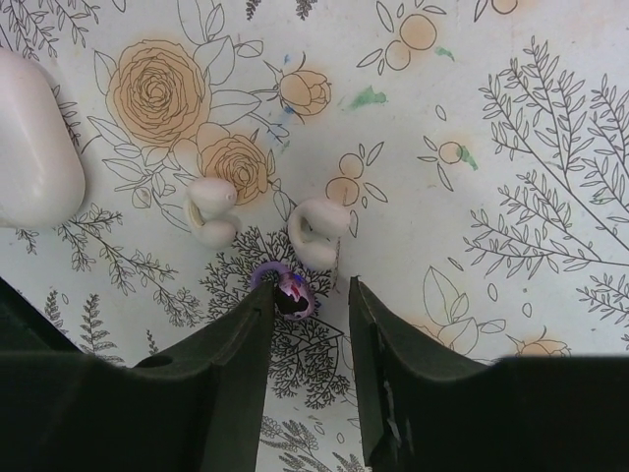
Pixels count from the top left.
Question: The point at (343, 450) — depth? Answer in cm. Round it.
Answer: approximately 18 centimetres

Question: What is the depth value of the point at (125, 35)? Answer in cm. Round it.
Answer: approximately 14 centimetres

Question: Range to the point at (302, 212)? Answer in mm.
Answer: approximately 146 millimetres

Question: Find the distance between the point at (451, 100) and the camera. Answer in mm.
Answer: approximately 137 millimetres

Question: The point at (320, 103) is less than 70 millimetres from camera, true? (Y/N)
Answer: N

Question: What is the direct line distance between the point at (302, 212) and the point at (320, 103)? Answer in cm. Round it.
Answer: approximately 4 centimetres

